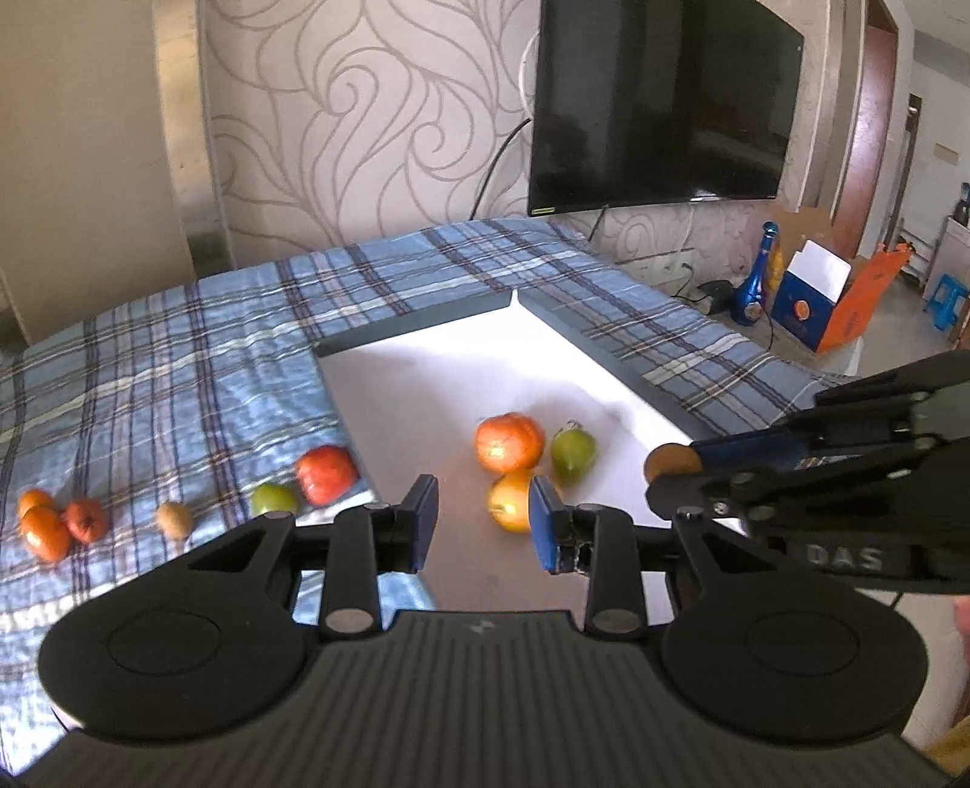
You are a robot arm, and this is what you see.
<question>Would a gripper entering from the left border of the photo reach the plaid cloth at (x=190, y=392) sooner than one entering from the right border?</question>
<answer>Yes</answer>
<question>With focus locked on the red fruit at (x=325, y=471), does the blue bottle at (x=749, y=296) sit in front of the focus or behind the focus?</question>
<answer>Behind the focus</answer>
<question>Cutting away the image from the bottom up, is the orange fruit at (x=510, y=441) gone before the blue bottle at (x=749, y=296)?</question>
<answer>Yes</answer>
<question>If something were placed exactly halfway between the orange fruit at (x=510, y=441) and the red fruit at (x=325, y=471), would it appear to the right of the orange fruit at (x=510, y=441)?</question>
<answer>No</answer>
